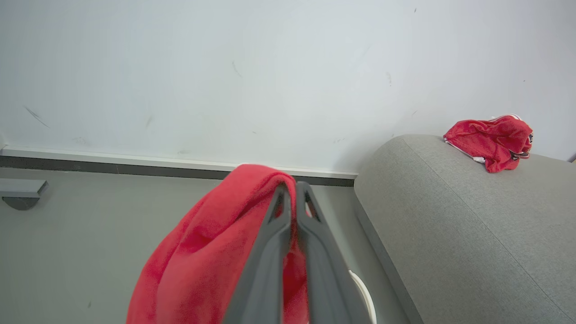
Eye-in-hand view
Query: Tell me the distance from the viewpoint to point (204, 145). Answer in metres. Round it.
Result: Around 0.64 m.
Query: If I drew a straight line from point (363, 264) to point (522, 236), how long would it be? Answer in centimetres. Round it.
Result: About 35 cm apart.
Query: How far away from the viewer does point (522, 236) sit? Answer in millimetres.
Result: Looks like 349 mm.
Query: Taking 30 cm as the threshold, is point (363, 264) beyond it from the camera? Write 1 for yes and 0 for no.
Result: 1
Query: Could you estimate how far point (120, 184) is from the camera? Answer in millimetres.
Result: Somewhere near 605 mm.
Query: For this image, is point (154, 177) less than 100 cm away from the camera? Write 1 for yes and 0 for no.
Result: 1
